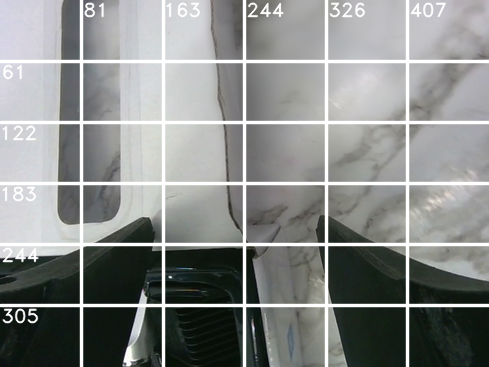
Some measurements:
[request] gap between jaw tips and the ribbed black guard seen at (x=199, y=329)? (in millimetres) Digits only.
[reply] 61
